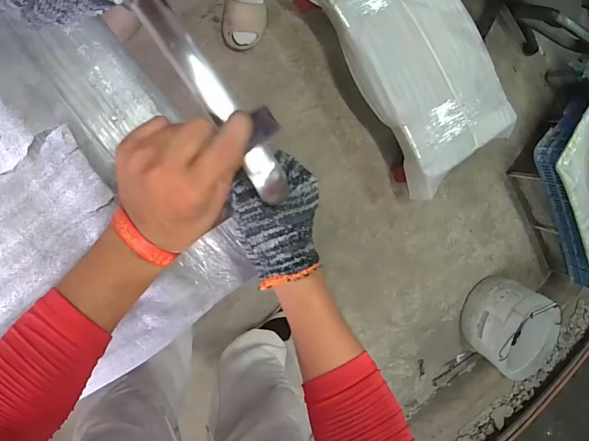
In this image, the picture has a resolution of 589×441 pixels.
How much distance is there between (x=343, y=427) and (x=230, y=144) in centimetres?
25.3

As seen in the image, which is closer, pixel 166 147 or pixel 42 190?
pixel 166 147

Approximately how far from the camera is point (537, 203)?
135.2 cm

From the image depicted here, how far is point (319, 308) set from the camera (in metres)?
0.35

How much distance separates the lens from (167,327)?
410mm

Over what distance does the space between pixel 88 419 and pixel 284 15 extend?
115.8 cm

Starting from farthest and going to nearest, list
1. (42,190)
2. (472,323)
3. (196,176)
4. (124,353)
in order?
(472,323)
(124,353)
(42,190)
(196,176)

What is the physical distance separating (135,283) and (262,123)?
0.15 meters

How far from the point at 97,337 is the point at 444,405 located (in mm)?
1583

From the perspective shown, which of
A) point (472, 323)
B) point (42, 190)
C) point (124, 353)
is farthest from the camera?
point (472, 323)

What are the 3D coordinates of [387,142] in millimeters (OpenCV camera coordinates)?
(292, -238, 1193)

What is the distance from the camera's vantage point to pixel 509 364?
1412 millimetres

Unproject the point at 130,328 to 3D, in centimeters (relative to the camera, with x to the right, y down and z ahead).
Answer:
(-17.5, 11.8, 39.5)

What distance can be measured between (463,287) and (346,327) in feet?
4.19

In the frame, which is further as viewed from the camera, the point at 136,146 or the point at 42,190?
the point at 42,190

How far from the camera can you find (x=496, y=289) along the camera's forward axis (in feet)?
4.34

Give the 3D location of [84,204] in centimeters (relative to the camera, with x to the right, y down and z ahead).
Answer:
(-20.2, -1.8, 35.0)

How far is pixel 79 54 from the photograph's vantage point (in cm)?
33.0

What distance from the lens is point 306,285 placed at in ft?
1.16

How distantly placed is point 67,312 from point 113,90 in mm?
222

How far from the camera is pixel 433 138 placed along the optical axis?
3.545 feet

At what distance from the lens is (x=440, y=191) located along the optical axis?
132.6 cm
